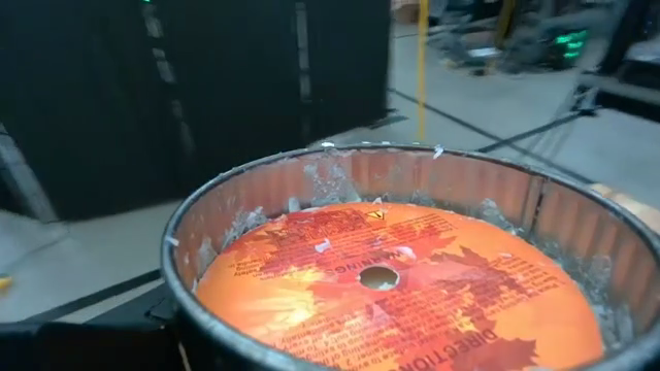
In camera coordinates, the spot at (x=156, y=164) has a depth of 194 cm.
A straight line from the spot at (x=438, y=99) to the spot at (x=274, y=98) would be 188 cm long.
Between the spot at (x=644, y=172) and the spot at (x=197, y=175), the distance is 275 cm.
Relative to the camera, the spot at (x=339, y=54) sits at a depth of 227 cm.
